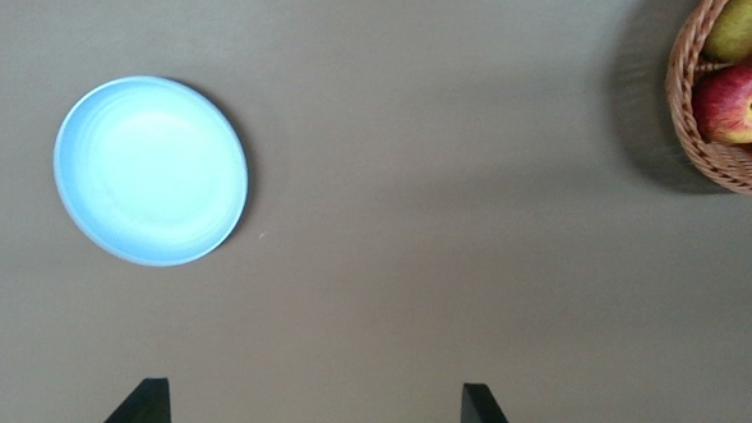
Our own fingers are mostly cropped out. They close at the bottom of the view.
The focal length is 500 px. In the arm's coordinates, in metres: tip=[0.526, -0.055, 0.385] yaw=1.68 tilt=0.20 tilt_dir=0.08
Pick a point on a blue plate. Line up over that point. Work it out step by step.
Blue plate: at (148, 157)
Spot straight below the gripper: (339, 180)
Error right in the picture ≈ -0.203 m
Error up in the picture ≈ 0.029 m
Picture right, in the arm's axes = (cos(yaw), sin(yaw)) = (cos(1.68), sin(1.68)) = (-0.109, 0.994)
Picture up, in the arm's axes = (-sin(yaw), cos(yaw)) = (-0.994, -0.109)
Move = error right × picture right + error up × picture up = -0.203 × (-0.109, 0.994) + 0.029 × (-0.994, -0.109) = (-0.007, -0.205) m
Target = tip + move = (0.526, -0.055) + (-0.007, -0.205) = (0.519, -0.260) m
Distance to move = √((-0.007)² + (-0.205)²) = 0.205 m
Already lined up (within 0.02 m)? 0.205 ≥ 0.02, so no
